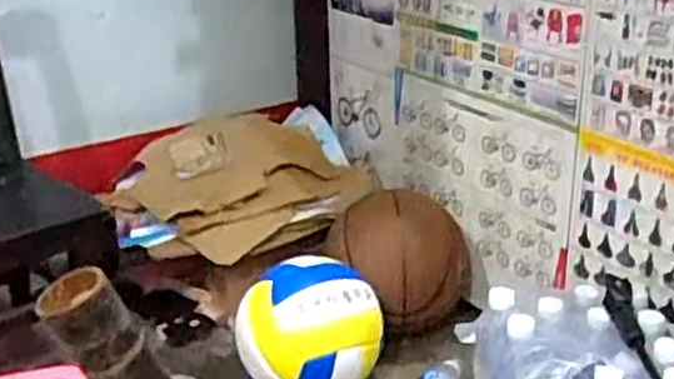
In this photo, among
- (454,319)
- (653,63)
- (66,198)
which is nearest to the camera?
(653,63)

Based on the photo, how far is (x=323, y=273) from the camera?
3.843 feet

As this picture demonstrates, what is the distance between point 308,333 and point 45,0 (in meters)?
0.858

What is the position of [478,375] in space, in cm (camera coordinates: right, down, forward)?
(19.7, 26.0, 116.7)

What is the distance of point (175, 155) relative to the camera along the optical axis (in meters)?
1.499

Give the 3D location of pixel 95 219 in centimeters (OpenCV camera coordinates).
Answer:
(-37.0, 4.6, 135.1)

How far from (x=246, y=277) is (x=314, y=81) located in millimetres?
397

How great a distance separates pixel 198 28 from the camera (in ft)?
5.792

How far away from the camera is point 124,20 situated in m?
1.683

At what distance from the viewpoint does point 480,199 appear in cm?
133.6

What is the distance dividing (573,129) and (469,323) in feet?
1.307

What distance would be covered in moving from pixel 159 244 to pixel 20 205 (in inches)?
8.35

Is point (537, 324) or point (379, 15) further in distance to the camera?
point (379, 15)

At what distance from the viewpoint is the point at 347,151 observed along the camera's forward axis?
1613 mm

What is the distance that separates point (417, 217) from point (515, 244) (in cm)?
16.4

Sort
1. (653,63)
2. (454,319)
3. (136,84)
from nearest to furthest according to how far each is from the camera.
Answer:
(653,63)
(454,319)
(136,84)

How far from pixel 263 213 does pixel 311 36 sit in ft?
1.197

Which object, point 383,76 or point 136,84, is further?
point 136,84

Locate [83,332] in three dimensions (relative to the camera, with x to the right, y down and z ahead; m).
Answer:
(-0.099, 0.056, 0.346)

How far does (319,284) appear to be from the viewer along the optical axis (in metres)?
1.151

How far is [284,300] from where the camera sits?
113.9 centimetres

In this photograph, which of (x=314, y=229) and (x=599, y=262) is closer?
(x=599, y=262)

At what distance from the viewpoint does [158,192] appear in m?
1.440
